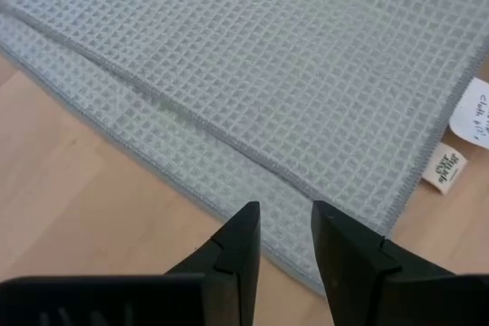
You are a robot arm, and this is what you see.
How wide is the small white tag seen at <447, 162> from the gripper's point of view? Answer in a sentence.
The breadth of the small white tag seen at <447, 162> is about 0.018 meters.
